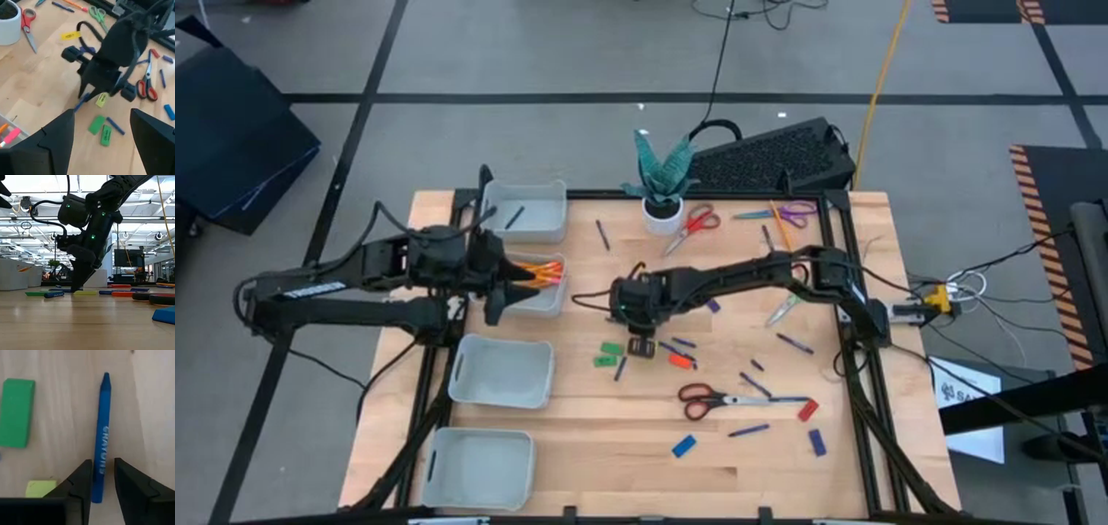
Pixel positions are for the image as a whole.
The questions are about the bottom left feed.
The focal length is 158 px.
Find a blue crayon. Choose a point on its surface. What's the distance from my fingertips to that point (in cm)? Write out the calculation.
Where the fingertips would meet: at (102, 465), depth ≈ 10.9 cm
Blue crayon: at (100, 437), depth ≈ 10.4 cm
Forward = object depth - fingertip depth = 10.4 - 10.9 = -0.5 cm
Right of the fingertips ≈ -0.2 cm
Down from the fingertips ≈ -1.9 cm
Straight-line distance = √(forward² + right² + down²) = √((-0.5)² + (-0.2)² + (-1.9)²) = 2.0 cm
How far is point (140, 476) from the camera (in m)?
0.08
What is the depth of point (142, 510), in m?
0.06
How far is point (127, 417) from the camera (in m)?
0.11
